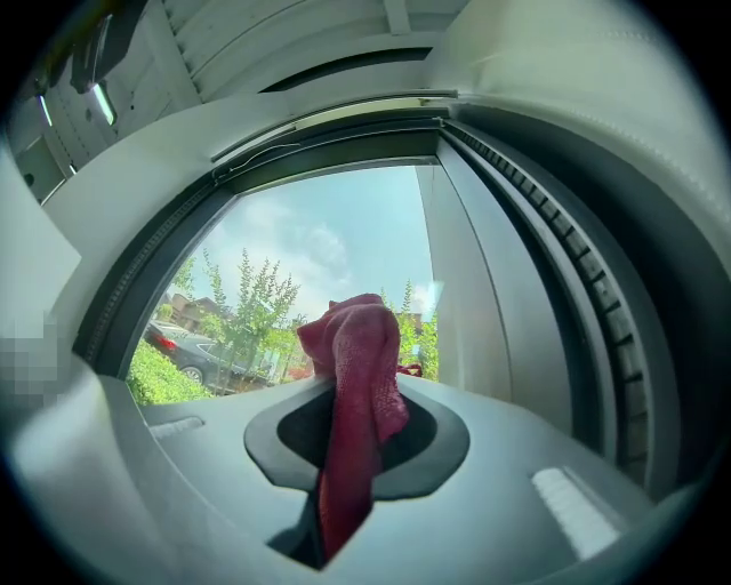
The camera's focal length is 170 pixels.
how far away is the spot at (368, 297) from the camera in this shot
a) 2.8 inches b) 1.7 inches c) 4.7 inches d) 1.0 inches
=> c
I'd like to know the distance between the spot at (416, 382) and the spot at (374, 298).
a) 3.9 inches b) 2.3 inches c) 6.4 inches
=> b
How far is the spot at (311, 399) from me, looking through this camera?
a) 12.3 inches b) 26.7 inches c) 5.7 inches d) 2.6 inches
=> d
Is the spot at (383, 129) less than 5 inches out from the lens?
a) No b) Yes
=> a
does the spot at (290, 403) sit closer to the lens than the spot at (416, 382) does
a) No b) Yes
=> b
